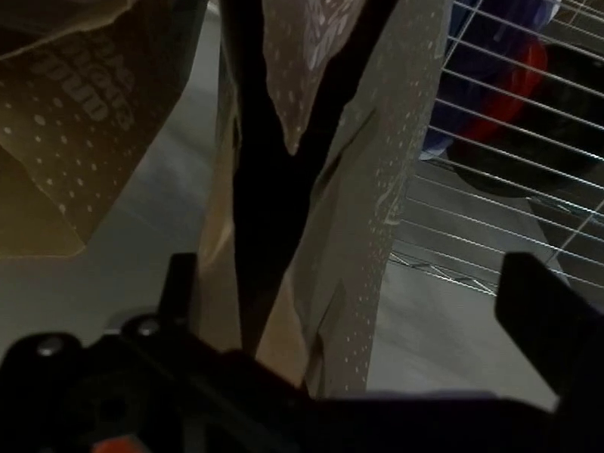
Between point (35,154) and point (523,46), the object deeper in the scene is point (523,46).
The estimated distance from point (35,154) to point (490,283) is 933mm.
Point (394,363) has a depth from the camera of 846mm.
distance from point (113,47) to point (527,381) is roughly 880mm
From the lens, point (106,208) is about 271mm away.
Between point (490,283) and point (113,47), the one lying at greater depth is point (490,283).
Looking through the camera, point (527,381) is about 968mm away.
